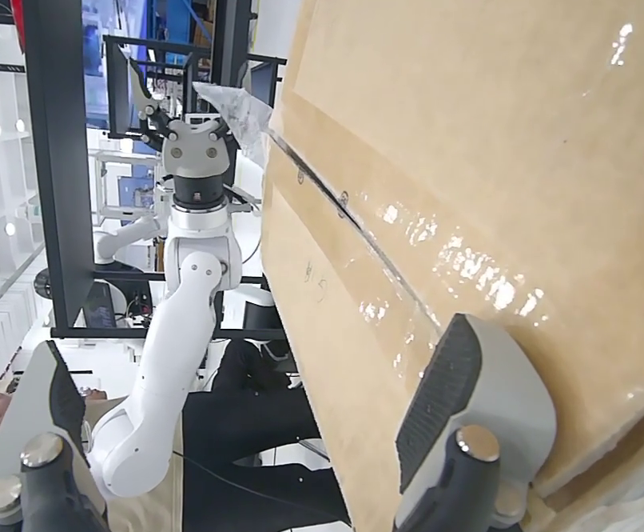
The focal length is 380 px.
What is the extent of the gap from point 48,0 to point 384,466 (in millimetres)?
806

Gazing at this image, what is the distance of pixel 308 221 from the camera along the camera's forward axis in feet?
0.756

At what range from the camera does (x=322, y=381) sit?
225mm

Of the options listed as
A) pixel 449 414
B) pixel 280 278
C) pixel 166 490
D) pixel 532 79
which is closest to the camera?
pixel 449 414

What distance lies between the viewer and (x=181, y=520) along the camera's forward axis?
28.24 inches

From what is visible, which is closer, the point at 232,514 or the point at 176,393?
the point at 176,393

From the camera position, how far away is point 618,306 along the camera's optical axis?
90mm

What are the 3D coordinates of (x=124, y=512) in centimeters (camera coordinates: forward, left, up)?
(67.2, 38.2, -48.3)

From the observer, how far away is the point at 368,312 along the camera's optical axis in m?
0.166

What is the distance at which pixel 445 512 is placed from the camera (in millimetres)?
62

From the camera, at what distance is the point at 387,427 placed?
0.150 m

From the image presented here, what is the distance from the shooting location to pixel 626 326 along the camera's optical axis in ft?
0.289

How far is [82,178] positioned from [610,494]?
38.01 inches

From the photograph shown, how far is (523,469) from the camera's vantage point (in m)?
0.074

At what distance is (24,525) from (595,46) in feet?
0.516

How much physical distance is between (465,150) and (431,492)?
9.4 cm

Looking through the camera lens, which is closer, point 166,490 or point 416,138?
point 416,138

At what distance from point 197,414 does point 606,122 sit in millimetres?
879

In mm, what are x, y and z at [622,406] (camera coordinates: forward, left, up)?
(86, -65, -30)

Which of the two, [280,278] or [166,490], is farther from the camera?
[166,490]

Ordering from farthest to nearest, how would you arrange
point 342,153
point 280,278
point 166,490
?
1. point 166,490
2. point 280,278
3. point 342,153

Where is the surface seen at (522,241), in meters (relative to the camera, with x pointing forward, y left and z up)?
(0.101, -0.049, 0.005)

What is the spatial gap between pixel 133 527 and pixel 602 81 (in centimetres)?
92.0
